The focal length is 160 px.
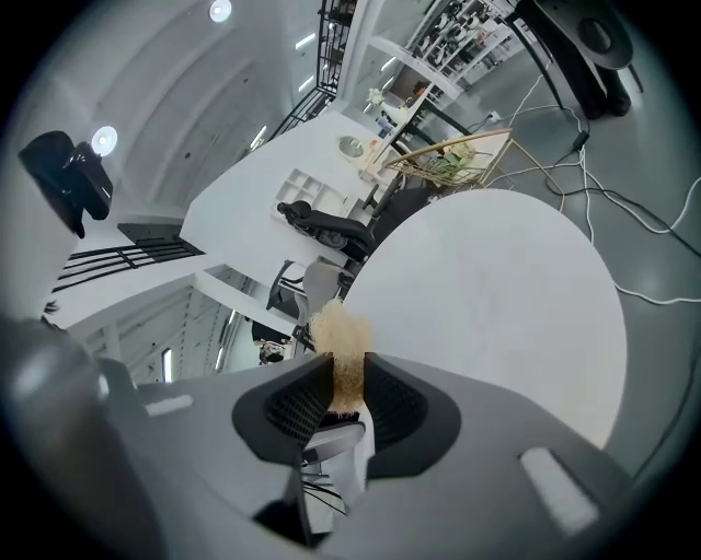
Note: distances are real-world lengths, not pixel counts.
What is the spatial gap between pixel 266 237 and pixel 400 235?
2.810m

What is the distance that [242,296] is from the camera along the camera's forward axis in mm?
2098

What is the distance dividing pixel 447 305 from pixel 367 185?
3.088 m

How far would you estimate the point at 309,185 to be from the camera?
8.559 ft

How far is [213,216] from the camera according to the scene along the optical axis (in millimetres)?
2378

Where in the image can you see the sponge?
[341,333]

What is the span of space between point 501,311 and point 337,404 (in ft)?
0.507

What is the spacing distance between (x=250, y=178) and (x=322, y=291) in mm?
2650

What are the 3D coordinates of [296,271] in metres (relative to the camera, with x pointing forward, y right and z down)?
(1.921, -0.628, 0.002)

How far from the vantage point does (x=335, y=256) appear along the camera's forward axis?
2.896 metres

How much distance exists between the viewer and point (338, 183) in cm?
269.8

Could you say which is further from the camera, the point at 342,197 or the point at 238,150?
the point at 238,150

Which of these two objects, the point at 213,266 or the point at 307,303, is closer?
the point at 307,303

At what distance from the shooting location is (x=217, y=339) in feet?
13.197

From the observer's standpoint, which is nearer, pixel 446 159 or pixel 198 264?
pixel 446 159

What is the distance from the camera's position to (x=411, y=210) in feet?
2.759

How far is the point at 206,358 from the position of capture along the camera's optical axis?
3590mm

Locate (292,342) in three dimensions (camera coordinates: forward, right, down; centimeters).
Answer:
(190.9, -69.7, 89.2)
